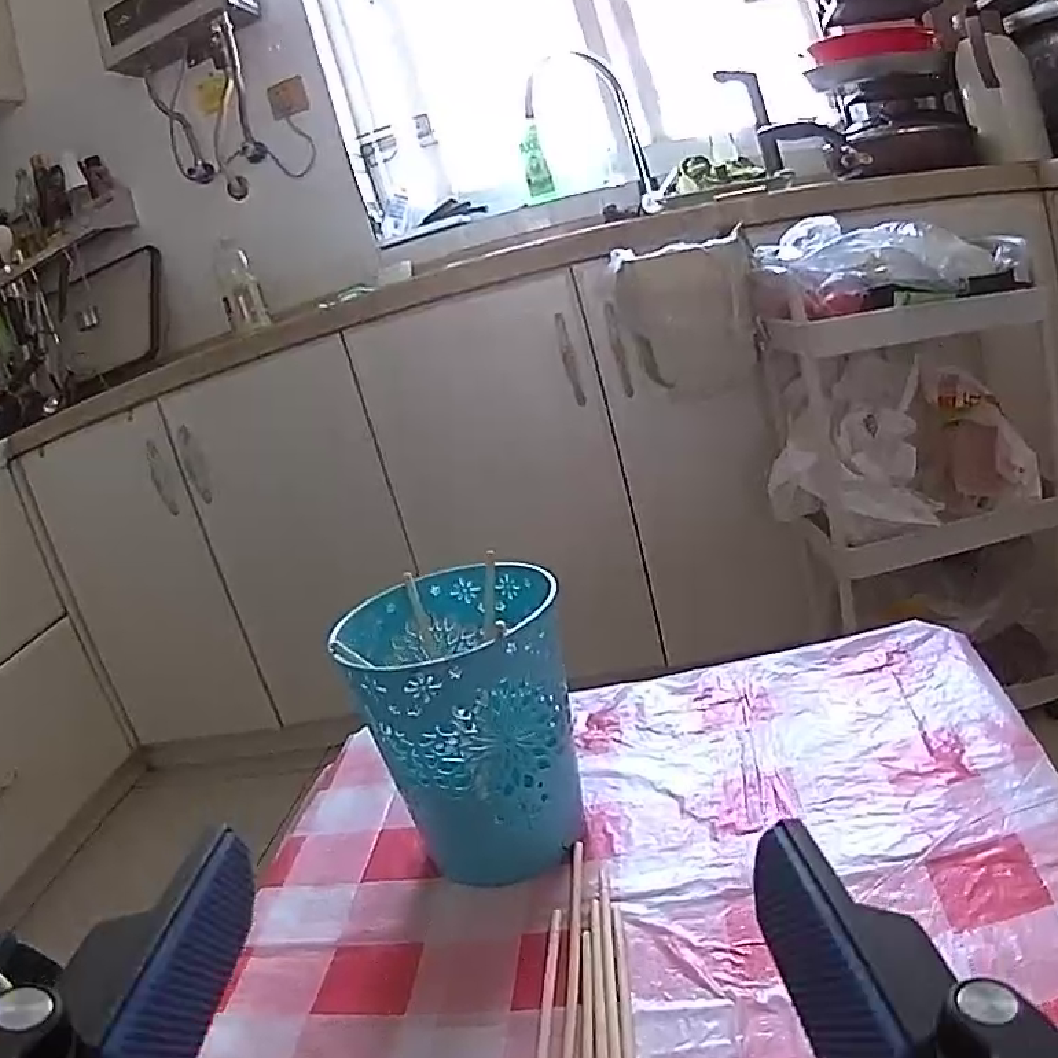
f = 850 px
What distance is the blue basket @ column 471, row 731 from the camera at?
42.9 cm
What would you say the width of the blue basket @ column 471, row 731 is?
10.5 cm
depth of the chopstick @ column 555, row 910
44.8 cm
